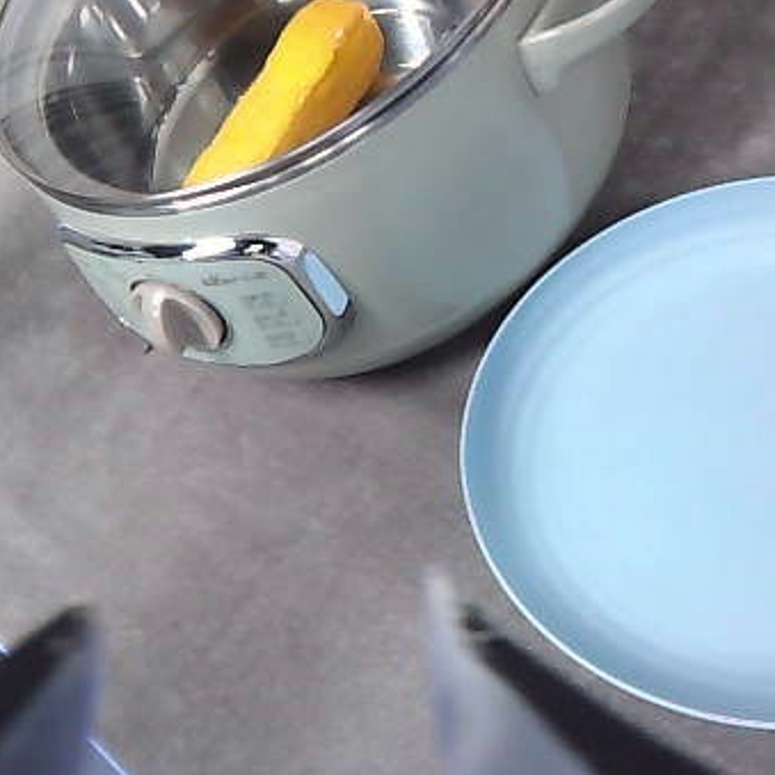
1. Would a person facing the camera need to reach to their right to get the plate near (721,442)?
Options: yes | no
no
2. Looking through the wrist camera, on which side of the gripper would you not find the lid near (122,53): left or right?
Options: left | right
right
3. Someone sees this photo reflected in a mirror. Which half, left or right, should they look at to find the lid?
Options: left | right
right
